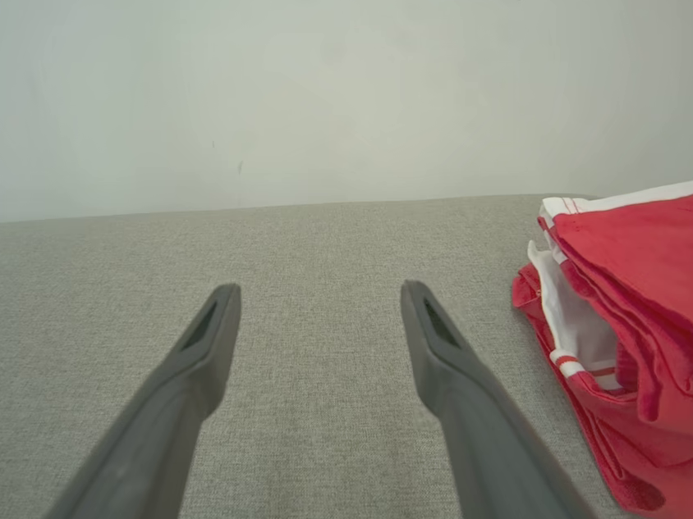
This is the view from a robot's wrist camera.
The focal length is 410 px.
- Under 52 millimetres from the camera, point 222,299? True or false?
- False
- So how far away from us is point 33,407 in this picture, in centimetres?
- I'd say 21 centimetres.
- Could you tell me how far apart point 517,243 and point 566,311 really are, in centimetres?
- Close to 14 centimetres.
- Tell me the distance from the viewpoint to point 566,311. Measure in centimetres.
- Maybe 23 centimetres.
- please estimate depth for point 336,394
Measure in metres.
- The camera is 0.22 metres from point 336,394.
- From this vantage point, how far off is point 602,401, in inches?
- 7 inches.
